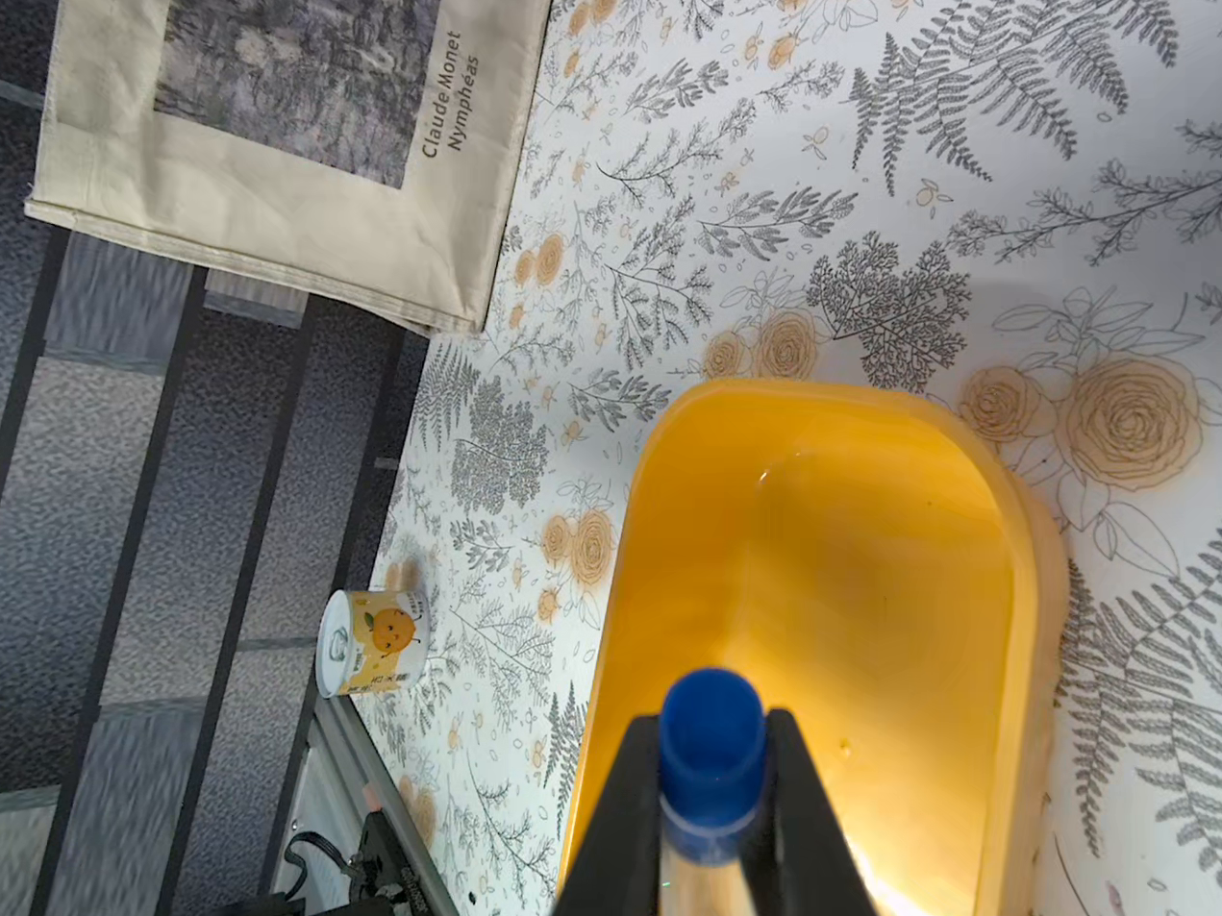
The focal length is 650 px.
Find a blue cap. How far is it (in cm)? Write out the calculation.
Position in the image: (709, 710)
Endpoints: (660, 748), (765, 748)
Span in the image = 765 − 660 = 105 px
Real span ≈ 1.3 cm
Distance from the camera = focal length × real span / span in the image = 650 × 1.3 / 105 = 8.0 cm
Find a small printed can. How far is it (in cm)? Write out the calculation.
Position in the image: (376, 627)
Endpoints: (318, 642), (426, 646)
Span in the image = √((426 − 318)² + (646 − 642)²) = 108 px
Real span ≈ 8.4 cm
Distance from the camera = focal length × real span / span in the image = 650 × 8.4 / 108 = 50.6 cm
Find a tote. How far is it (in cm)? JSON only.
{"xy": [299, 34], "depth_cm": 49.7}
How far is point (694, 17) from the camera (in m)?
0.422
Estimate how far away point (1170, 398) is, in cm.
20.0
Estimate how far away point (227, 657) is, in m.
0.631
